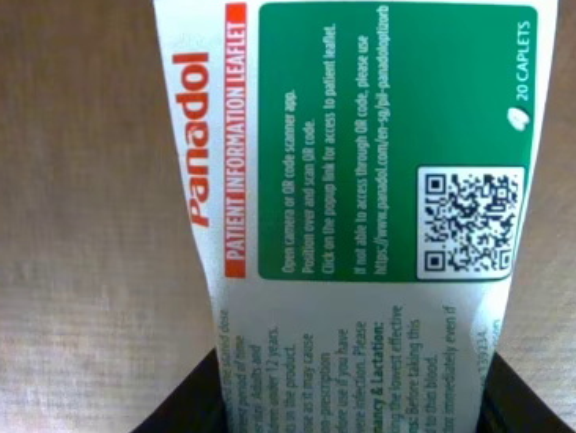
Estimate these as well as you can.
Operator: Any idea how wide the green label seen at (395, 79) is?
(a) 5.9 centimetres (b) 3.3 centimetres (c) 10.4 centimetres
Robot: b
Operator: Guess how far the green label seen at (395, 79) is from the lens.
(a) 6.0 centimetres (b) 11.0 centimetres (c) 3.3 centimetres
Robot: a
